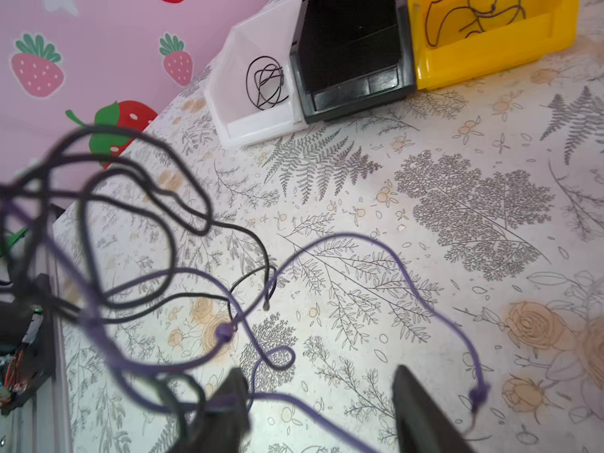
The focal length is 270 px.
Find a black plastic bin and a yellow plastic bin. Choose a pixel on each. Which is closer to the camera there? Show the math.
Black plastic bin: pixel (351, 53), depth ≈ 37.5 cm
Yellow plastic bin: pixel (475, 38), depth ≈ 23.4 cm
Comparison: 23.4 < 37.5
Closer to the camera: yellow plastic bin
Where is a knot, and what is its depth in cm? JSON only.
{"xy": [224, 332], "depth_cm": 25.7}
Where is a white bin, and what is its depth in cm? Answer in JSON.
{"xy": [261, 37], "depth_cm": 39.4}
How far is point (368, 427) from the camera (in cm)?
17.7
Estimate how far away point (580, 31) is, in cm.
24.8
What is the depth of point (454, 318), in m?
0.186
